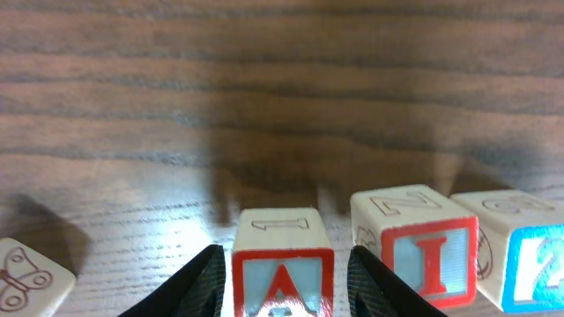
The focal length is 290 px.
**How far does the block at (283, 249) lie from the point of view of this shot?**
Approx. 81 millimetres

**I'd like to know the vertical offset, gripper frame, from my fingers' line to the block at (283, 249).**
Up: 13 millimetres

